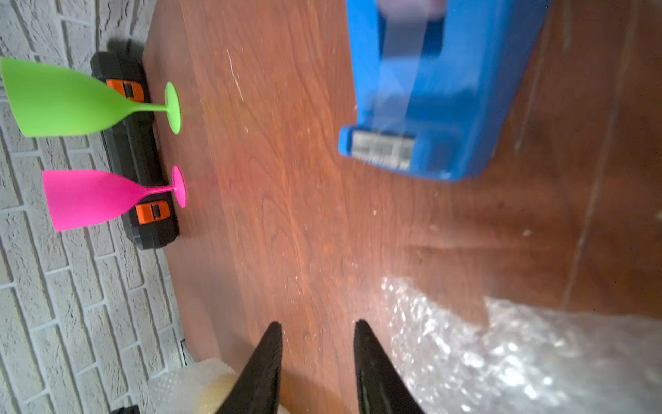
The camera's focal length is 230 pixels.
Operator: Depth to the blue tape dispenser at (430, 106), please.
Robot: Approx. 8.0 cm.
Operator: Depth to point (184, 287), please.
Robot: Approx. 59.5 cm.
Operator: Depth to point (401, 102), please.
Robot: Approx. 8.6 cm.
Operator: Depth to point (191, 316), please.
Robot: Approx. 61.3 cm.
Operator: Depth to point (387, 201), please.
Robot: Approx. 12.9 cm.
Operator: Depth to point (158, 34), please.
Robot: Approx. 36.4 cm.
